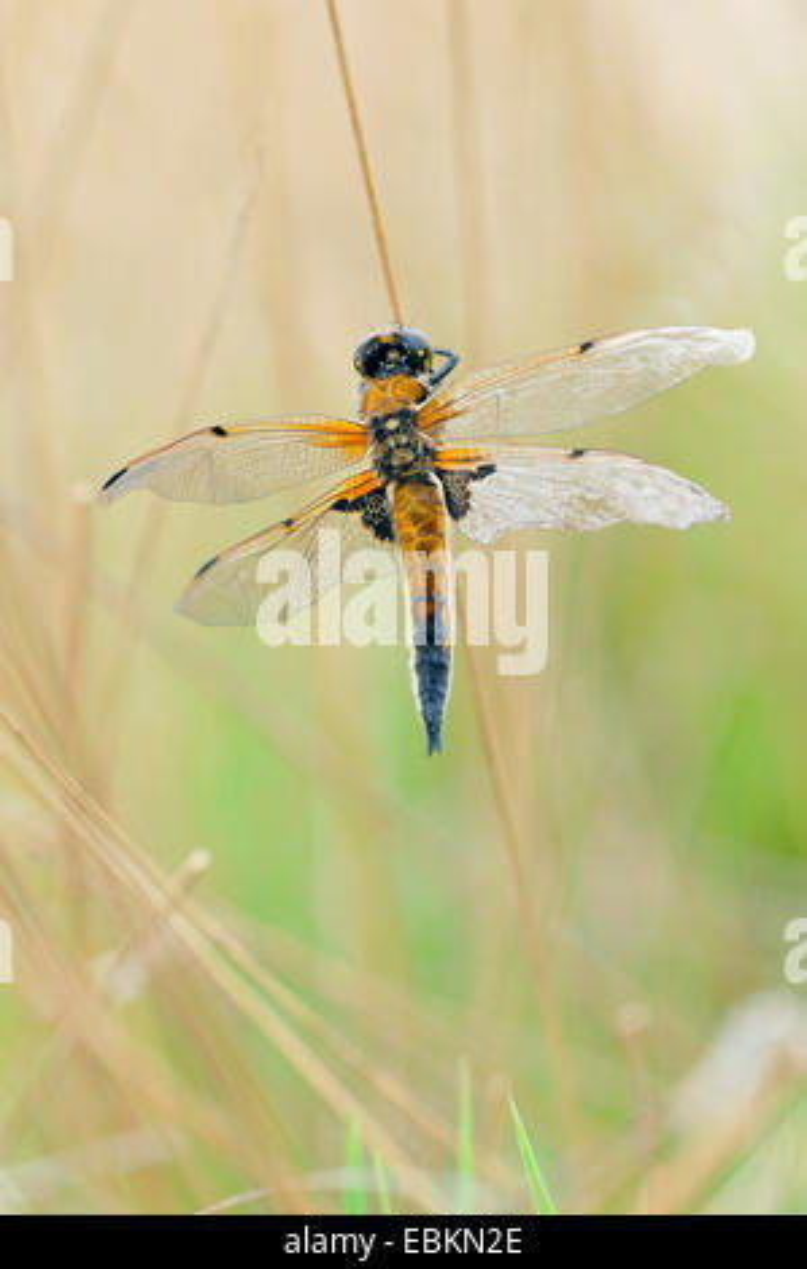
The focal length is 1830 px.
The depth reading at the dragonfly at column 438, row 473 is 209mm.
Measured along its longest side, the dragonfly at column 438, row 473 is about 74mm.
